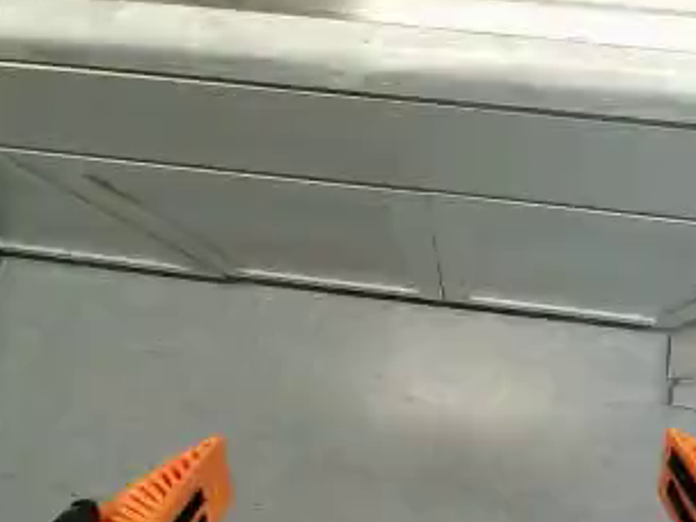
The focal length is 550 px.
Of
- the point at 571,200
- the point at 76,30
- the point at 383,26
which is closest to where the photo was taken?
the point at 383,26

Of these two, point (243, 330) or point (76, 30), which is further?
point (243, 330)

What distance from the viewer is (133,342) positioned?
3.817 ft

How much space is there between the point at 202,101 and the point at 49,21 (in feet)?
0.331

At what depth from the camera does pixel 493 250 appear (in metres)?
0.695

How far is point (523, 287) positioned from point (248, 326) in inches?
22.07

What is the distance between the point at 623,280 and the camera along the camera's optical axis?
71.2 centimetres

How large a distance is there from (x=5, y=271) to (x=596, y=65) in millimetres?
1263

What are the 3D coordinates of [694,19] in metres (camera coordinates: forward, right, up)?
(0.317, 0.210, 0.147)

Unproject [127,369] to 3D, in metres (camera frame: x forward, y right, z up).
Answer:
(1.151, -0.429, -0.220)

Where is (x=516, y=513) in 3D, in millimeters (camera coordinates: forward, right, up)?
(943, 311, -472)

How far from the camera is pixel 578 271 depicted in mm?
708

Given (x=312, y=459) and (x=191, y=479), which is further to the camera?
(x=312, y=459)

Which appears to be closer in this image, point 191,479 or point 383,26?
point 191,479

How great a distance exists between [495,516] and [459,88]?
0.856 meters

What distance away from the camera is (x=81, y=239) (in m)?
1.024

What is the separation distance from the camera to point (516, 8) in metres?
0.342

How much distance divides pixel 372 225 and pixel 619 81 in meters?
0.383

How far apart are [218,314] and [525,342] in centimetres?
61.2

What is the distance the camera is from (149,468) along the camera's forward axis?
1.093m

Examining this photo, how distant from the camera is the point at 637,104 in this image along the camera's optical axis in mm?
334

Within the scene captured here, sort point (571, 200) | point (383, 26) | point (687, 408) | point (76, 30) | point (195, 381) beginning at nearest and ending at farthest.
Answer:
point (383, 26) < point (76, 30) < point (571, 200) < point (687, 408) < point (195, 381)

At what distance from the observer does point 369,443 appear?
1.027 m
